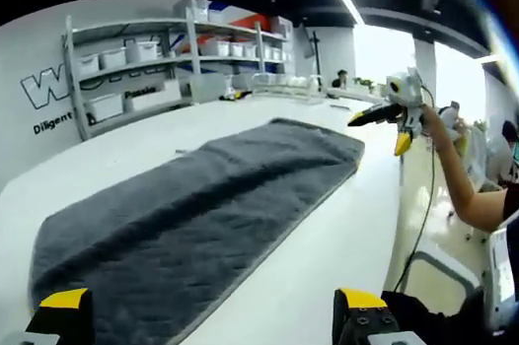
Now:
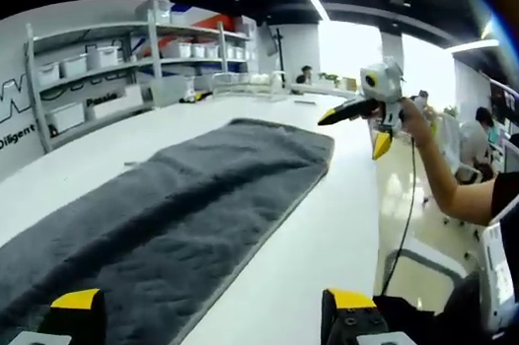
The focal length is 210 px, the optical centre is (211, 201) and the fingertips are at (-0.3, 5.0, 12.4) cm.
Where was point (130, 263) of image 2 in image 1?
[189, 230]
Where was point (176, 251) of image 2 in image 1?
[230, 221]
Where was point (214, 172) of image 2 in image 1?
[262, 162]
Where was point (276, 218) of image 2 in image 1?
[312, 202]
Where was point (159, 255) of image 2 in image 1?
[215, 224]
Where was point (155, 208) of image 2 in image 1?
[213, 186]
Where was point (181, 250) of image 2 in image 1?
[234, 221]
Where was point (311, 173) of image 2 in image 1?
[342, 170]
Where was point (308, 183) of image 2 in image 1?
[339, 178]
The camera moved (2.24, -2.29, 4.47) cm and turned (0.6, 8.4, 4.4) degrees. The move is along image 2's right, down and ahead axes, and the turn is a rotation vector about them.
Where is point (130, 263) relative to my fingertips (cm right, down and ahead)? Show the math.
Match in image 1: (189, 230)
Lens distortion: too large to triangulate
Depth by eye ≈ 18.5 cm
Right of the camera ≈ -7.8 cm
Down from the camera ≈ 6.0 cm
From the fingertips = (right, down, depth) - fingertips = (-7.8, 6.0, 18.5) - (-0.3, 5.0, 12.4) = (-7.5, 1.0, 6.1) cm
Would the fingertips close on that exact spot? no
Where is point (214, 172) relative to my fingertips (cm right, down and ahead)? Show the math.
Match in image 1: (262, 162)
Lens distortion: too large to triangulate
Depth by eye ≈ 29.1 cm
Right of the camera = (x - centre x) · depth / focal length = (214 - 211) · 29.1 / 210 = 0.4 cm
Down from the camera = (y - centre y) · depth / focal length = (172 - 201) · 29.1 / 210 = -4.0 cm
From the fingertips = (right, down, depth) - fingertips = (0.4, -4.0, 29.1) - (-0.3, 5.0, 12.4) = (0.7, -9.0, 16.7) cm
Would the fingertips close on that exact spot? no
